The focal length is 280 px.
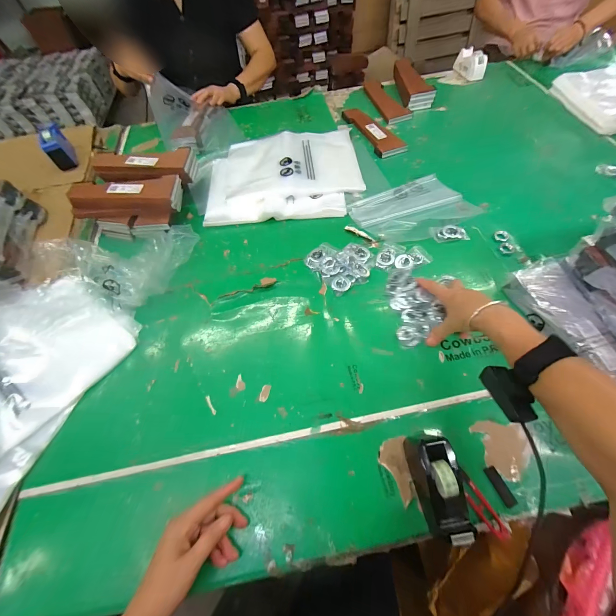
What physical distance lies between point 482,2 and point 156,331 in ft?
4.817

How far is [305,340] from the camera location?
1.641ft

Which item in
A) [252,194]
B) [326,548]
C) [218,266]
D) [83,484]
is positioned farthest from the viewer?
[252,194]

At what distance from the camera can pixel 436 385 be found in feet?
1.465

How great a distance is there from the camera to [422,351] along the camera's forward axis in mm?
472

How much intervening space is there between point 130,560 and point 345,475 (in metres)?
0.316

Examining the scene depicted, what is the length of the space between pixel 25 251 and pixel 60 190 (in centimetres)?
19.2

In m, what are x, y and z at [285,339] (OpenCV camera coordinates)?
(-0.041, 0.057, 0.500)

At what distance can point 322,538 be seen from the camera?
0.364 metres

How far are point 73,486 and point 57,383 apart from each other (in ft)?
0.569

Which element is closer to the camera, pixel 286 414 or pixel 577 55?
pixel 286 414

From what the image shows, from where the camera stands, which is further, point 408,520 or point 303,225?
point 303,225

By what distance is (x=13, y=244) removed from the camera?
601 mm

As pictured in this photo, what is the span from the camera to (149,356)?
19.71 inches

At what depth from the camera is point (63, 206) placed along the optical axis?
0.705m

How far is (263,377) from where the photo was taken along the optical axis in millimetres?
468

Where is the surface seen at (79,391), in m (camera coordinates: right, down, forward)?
(-0.393, 0.143, 0.474)

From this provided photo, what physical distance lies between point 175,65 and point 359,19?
1.595 m

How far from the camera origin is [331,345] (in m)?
0.492

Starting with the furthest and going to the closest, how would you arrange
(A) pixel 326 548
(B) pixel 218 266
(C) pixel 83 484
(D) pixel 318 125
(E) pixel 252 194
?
(D) pixel 318 125 → (E) pixel 252 194 → (B) pixel 218 266 → (C) pixel 83 484 → (A) pixel 326 548

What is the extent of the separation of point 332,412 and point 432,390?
16.4 centimetres

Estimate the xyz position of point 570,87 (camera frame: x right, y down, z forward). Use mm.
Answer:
(746, -626, 782)

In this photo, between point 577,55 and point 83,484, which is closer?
point 83,484
